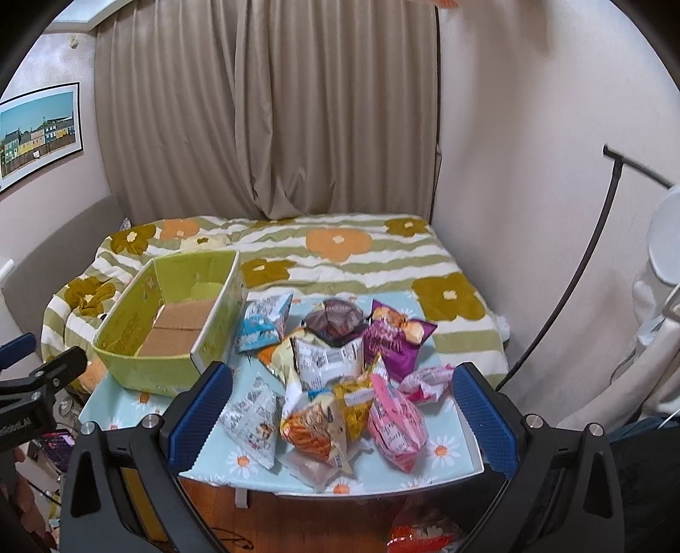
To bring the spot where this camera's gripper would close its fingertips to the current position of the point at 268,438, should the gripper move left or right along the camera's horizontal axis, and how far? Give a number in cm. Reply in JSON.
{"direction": "left", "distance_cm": 8.8}

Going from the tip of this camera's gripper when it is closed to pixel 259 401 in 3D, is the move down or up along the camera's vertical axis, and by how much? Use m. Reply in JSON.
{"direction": "down", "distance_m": 0.112}

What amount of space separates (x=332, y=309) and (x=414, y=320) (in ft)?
0.477

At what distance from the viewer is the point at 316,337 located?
0.436 meters

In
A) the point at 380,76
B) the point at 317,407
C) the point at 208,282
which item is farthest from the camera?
the point at 380,76

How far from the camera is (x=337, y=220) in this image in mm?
1406

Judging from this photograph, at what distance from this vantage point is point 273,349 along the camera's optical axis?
0.435 m

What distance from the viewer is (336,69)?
41.41 inches

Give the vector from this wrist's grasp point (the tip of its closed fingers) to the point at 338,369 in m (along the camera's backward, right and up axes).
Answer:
(-0.225, -0.003, -0.076)

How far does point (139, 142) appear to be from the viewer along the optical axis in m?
1.084

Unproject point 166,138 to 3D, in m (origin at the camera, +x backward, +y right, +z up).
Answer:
(-1.146, -1.079, 0.937)

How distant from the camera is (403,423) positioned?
0.252 meters

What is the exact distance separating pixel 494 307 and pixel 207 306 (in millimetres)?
1041

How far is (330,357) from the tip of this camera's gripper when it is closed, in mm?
249

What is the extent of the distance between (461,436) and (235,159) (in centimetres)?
162.8

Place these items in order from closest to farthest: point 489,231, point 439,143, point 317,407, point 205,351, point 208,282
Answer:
point 317,407
point 205,351
point 208,282
point 489,231
point 439,143

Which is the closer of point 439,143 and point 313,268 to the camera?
point 313,268

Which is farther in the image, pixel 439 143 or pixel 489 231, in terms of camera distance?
pixel 439 143

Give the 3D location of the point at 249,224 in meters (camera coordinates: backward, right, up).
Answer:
(-1.409, -0.520, 0.371)

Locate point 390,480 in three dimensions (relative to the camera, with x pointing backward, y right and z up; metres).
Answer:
(-0.271, 0.067, -0.252)

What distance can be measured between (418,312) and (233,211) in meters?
1.431

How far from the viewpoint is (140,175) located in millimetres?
1229

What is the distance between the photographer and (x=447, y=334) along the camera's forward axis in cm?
73.8

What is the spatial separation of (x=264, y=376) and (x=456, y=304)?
66.9 centimetres

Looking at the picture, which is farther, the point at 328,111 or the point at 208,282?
the point at 328,111

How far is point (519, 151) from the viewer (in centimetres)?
66.6

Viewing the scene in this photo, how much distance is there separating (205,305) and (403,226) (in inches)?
41.48
